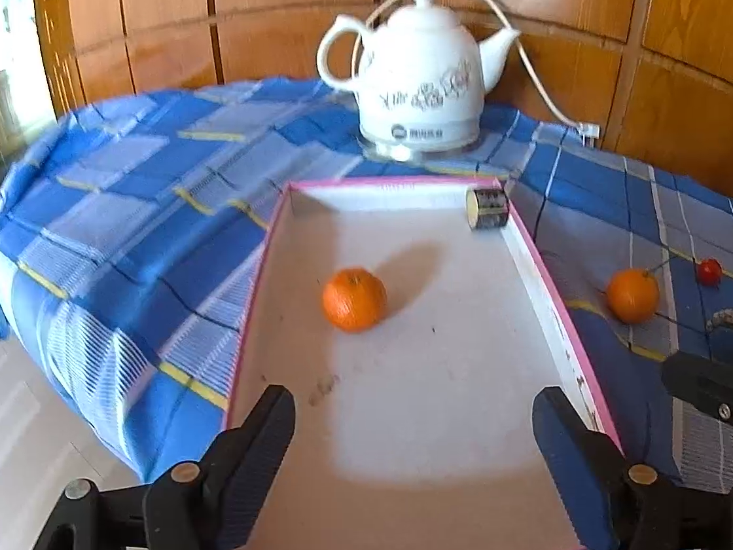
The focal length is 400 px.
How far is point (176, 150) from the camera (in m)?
0.47
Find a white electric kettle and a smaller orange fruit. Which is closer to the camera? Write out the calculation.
White electric kettle: at (421, 82), depth ~ 37.6 cm
Smaller orange fruit: at (351, 297), depth ~ 22.8 cm
Compare the depths: 22.8 < 37.6
Answer: smaller orange fruit
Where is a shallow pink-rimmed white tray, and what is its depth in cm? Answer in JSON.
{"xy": [413, 475], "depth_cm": 18.3}
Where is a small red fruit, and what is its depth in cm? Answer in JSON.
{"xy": [708, 271], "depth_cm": 30.1}
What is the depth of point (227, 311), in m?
0.26
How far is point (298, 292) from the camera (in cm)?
27.2
